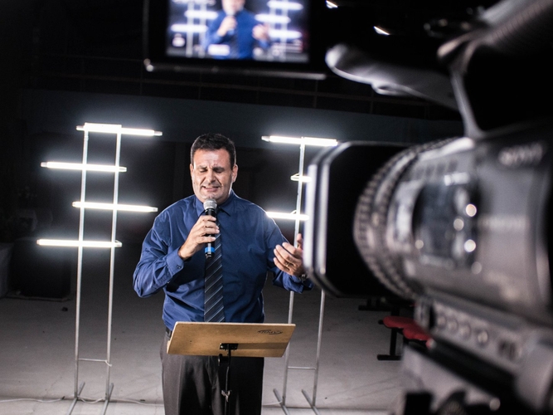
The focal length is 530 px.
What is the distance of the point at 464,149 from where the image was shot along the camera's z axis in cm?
50

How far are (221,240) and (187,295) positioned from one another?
25 centimetres

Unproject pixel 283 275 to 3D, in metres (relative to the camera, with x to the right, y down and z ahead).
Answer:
(0.03, 0.27, 2.10)

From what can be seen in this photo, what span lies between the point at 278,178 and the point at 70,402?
843 cm

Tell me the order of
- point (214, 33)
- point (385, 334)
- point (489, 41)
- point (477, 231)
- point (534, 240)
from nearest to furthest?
point (534, 240) < point (477, 231) < point (489, 41) < point (214, 33) < point (385, 334)

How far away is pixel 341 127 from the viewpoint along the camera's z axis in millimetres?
9691

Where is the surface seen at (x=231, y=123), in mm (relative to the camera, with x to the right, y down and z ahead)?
(-810, -1519, 9555)

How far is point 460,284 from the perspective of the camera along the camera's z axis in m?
0.47

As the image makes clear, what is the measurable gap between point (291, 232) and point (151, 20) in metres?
10.2

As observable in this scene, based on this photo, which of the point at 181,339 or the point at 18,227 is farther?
the point at 18,227

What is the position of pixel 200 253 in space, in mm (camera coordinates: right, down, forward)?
(-291, 176, 2016)

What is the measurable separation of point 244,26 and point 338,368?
387cm

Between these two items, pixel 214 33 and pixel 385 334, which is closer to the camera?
pixel 214 33

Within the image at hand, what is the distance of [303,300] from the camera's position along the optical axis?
6.98 metres

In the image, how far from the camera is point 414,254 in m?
0.55

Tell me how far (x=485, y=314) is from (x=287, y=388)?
354 centimetres

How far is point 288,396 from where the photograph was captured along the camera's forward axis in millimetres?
3670

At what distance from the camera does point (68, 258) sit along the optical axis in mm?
5732

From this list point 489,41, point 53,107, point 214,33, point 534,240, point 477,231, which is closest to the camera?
point 534,240

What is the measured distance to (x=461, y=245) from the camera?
0.46 metres

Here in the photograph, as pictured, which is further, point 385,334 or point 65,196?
point 65,196

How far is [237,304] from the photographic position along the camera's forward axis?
2025 millimetres

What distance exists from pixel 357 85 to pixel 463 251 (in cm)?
1091
